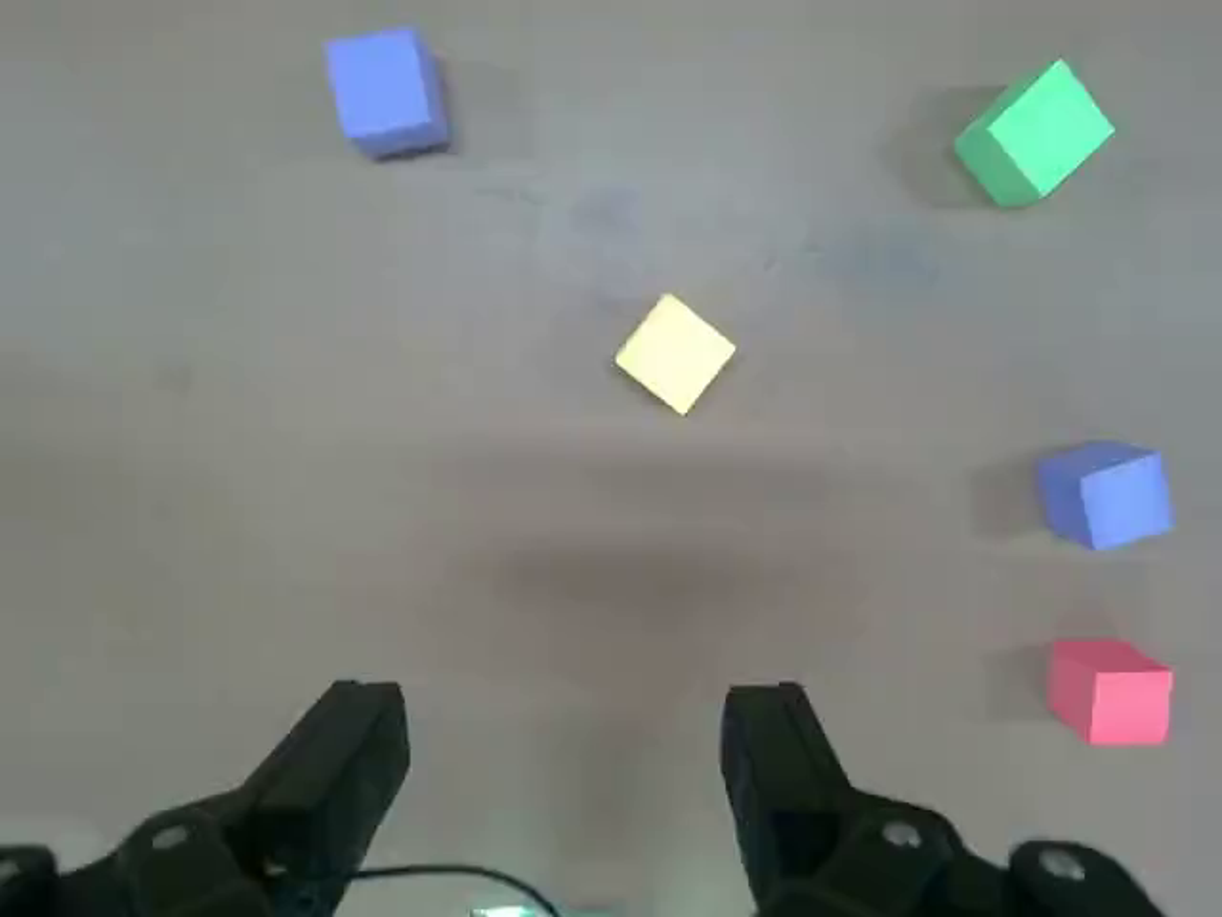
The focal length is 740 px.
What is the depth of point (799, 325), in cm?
57.3
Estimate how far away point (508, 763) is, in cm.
64.6
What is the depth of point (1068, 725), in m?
0.601
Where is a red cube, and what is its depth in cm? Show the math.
Pixel: (1110, 688)
Opposite edges: (1111, 640), (1111, 744)
Apparent span = 744 - 640 = 104 px
True span: about 8.5 cm
Depth = focal length * true span / apparent span = 740 * 8.5 / 104 = 60.5 cm
